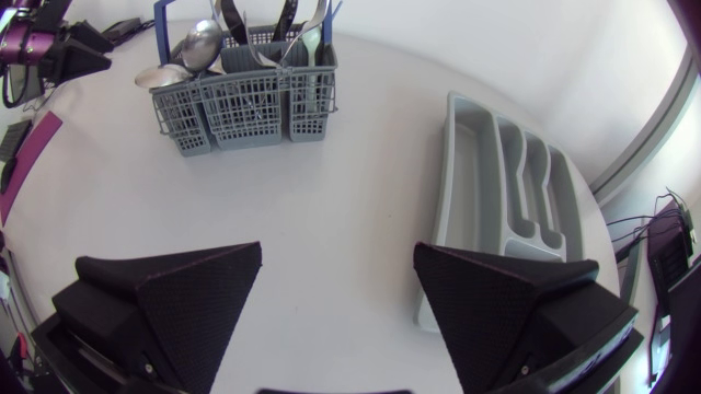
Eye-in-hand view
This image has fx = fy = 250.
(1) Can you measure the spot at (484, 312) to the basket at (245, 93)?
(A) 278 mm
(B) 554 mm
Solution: (A) 278 mm
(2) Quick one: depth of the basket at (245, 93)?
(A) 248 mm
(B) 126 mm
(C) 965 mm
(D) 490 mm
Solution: (A) 248 mm
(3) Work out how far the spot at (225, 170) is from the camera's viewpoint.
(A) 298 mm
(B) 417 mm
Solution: (A) 298 mm
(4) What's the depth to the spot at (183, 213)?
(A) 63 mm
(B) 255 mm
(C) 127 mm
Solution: (B) 255 mm
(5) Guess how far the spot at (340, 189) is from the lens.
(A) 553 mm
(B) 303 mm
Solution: (B) 303 mm
